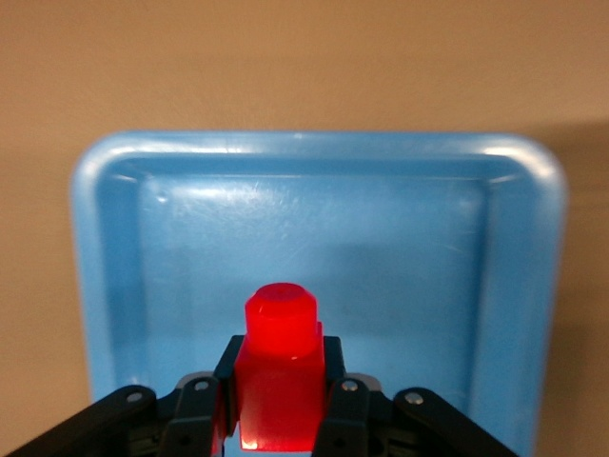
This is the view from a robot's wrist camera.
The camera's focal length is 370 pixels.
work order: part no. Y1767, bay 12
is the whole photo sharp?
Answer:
no, it looks a bit soft and blurry, especially in the background.
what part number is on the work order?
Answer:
the part number is Y1767.
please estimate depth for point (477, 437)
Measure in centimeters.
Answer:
~9.2 centimeters
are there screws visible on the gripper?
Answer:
yes, you can see small screw heads on its black arms.
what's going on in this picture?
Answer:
a black gripper is holding a shiny red plastic-looking piece over an empty blue tray on a tan surface.
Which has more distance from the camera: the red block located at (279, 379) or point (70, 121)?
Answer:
point (70, 121)
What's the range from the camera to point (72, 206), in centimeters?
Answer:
~19.6 centimeters
